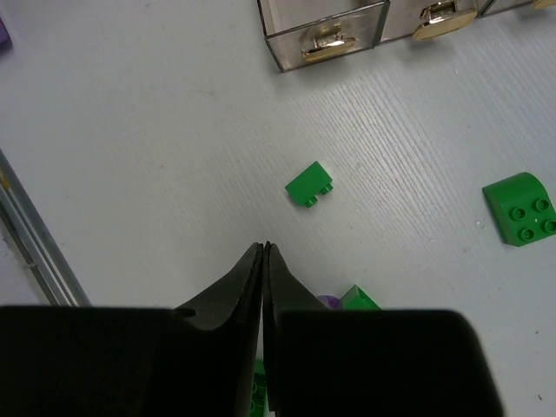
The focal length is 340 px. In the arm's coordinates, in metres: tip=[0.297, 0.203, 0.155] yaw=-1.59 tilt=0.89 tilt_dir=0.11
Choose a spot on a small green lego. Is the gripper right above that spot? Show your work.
Small green lego: pixel (518, 200)
Where the gripper would land: (296, 232)
Gap right in the picture ≈ 0.164 m
Gap up in the picture ≈ 0.027 m
Picture right, in the arm's axes = (cos(yaw), sin(yaw)) = (cos(-1.59), sin(-1.59)) = (-0.019, -1.000)
Picture up, in the arm's axes = (-sin(yaw), cos(yaw)) = (1.000, -0.019)
Move = gap right × picture right + gap up × picture up = 0.164 × (-0.019, -1.000) + 0.027 × (1.000, -0.019) = (0.024, -0.165) m
Goal = tip + move = (0.297, 0.203) + (0.024, -0.165) = (0.321, 0.038) m
Length of the move = √(0.024² + (-0.165)²) = 0.167 m
Lined up (within 0.02 m)? 0.167 ≥ 0.02, so no
